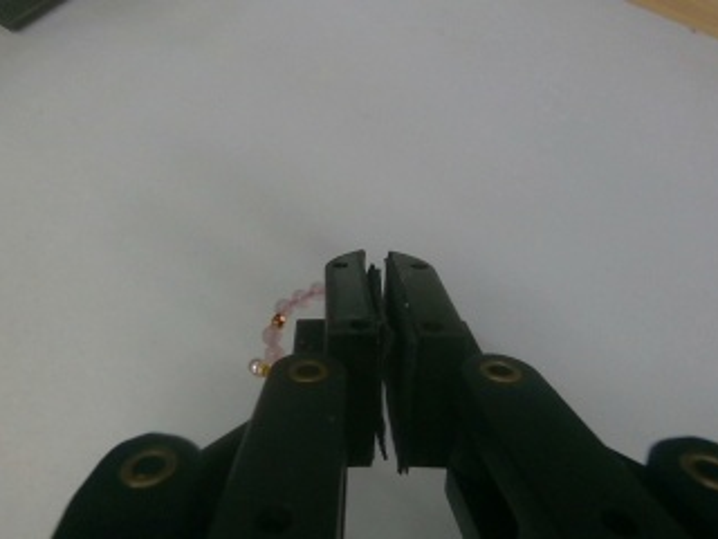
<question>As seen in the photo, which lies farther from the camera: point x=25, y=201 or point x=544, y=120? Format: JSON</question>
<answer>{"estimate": "point x=544, y=120"}</answer>
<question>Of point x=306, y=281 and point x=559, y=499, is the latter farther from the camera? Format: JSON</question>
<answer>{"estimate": false}</answer>
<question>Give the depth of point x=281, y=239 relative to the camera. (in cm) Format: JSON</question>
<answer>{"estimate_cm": 17.5}</answer>
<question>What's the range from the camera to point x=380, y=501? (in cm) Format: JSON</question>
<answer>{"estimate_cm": 14.0}</answer>
